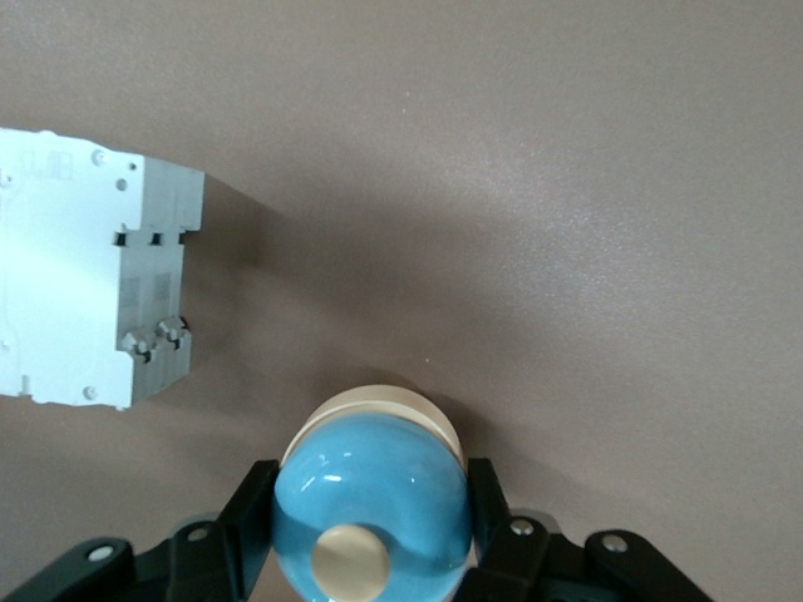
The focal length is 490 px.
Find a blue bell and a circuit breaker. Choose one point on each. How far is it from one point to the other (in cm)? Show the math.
Blue bell: at (373, 508), depth: about 12.0 cm
Circuit breaker: at (89, 270), depth: about 13.6 cm
Gap in the image plane: about 10.1 cm
Depth gap = 13.6 - 12.0 = 1.6 cm
Straight-line distance = sqrt(gap in the image plane^2 + depth gap^2) = sqrt(10.1^2 + 1.6^2) = 10.2 cm
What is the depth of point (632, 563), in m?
0.097
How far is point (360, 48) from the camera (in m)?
0.155
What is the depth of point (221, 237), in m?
0.167
